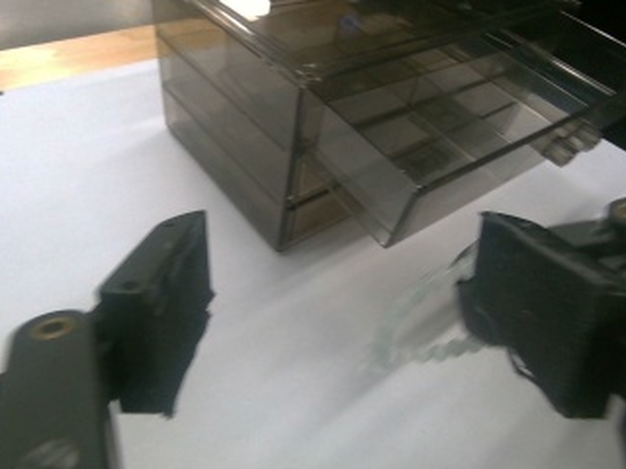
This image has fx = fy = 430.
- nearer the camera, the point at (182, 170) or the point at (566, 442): The point at (566, 442).
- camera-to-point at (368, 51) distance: 19.5 centimeters.
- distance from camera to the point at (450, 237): 27.3 centimeters.
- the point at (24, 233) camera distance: 22.2 centimeters.
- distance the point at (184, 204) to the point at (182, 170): 3.0 centimeters.
